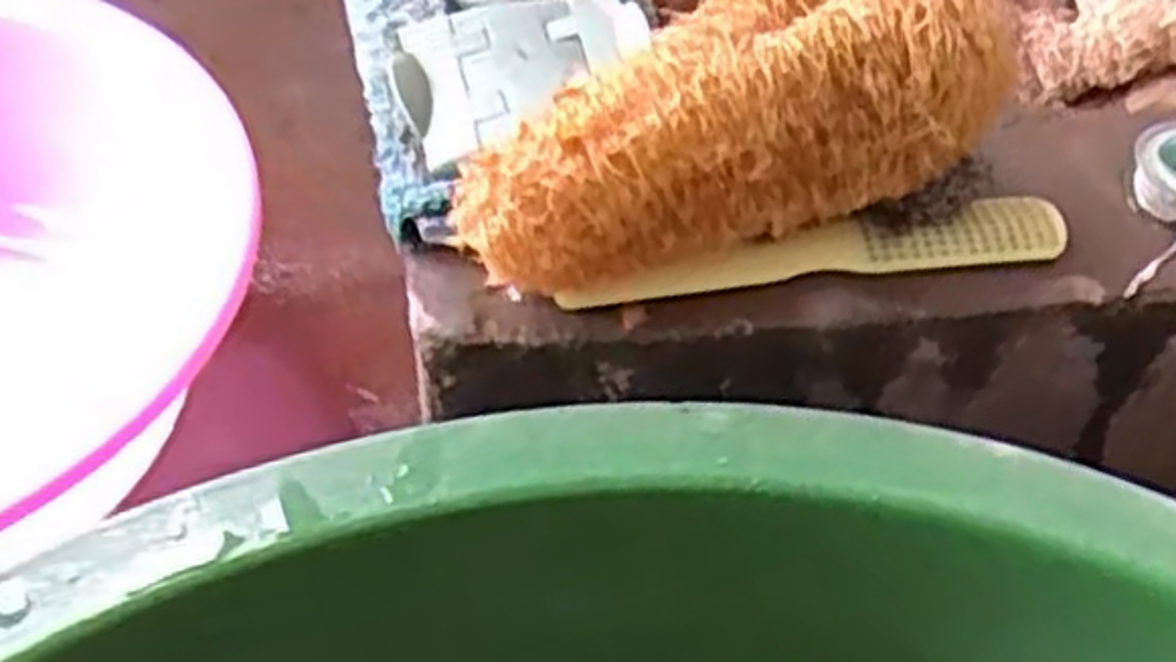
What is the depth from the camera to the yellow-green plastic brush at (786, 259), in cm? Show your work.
Opposite edges: (556, 294), (1067, 240)
True span across the line of sight ~ 20.3 cm
Span in the image = sqrt((1067 - 556)**2 + (294 - 240)**2) = 514 px
Focal length ~ 1330 px
Distance = focal length * true span / span in the image = 1330 * 20.3 / 514 = 52.5 cm
